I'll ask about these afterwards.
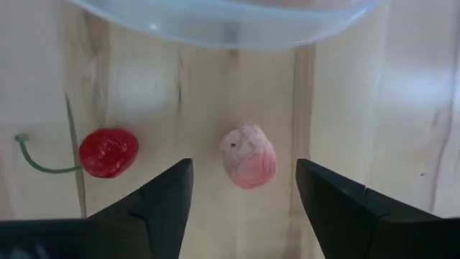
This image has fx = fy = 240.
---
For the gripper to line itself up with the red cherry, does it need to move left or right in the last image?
Left.
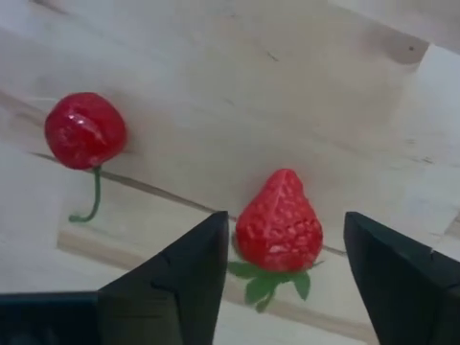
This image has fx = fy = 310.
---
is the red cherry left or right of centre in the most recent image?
Left.
